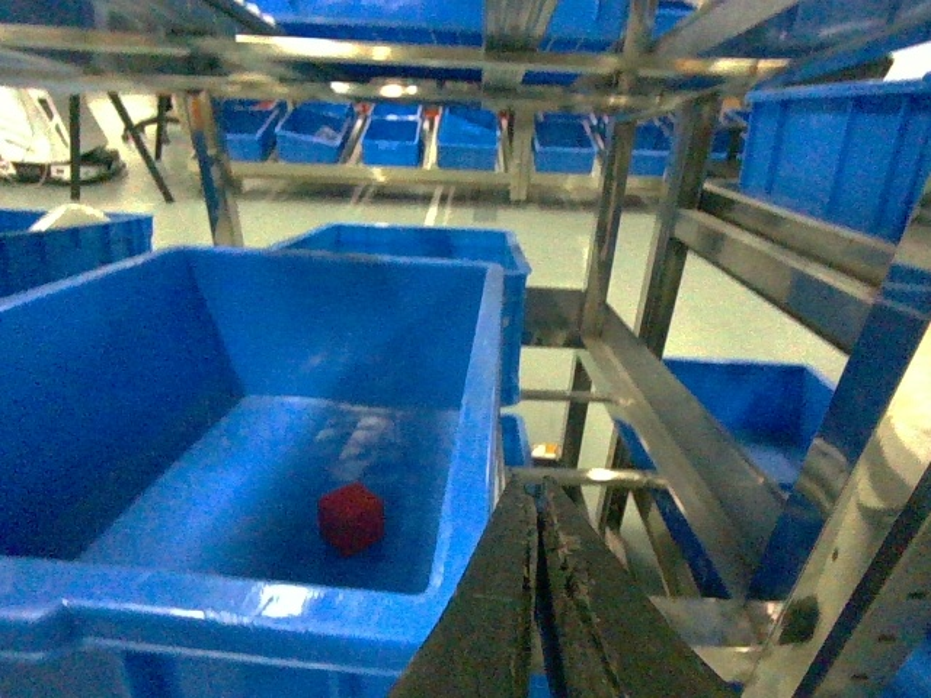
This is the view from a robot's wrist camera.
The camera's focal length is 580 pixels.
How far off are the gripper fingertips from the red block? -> roughly 35.0 centimeters
